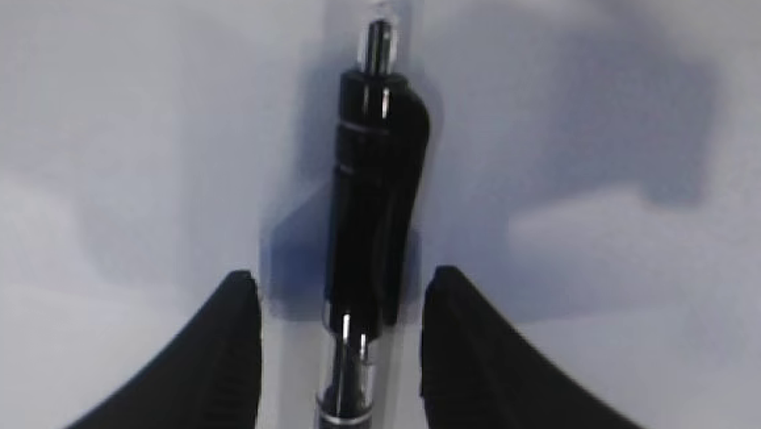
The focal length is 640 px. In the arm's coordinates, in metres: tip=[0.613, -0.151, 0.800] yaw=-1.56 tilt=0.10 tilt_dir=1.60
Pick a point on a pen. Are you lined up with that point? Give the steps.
Pen: pixel (367, 244)
Spot straight below the gripper: (336, 288)
Error right in the image ~ 0.006 m
Error up in the image ~ 0.012 m
Image right, in the arm's axes = (cos(yaw), sin(yaw)) = (cos(-1.56), sin(-1.56)) = (0.011, -1.000)
Image up, in the arm's axes = (-sin(yaw), cos(yaw)) = (1.000, 0.011)
Move = error right * image right + error up * image up = 0.006 * (0.011, -1.000) + 0.012 * (1.000, 0.011) = (0.012, -0.006) m
New position = tip + move = (0.613, -0.151) + (0.012, -0.006) = (0.625, -0.157) m
Distance to move = sqrt(0.012**2 + (-0.006)**2) = 0.013 m
Lined up (within 0.02 m)? 0.013 < 0.02, so yes
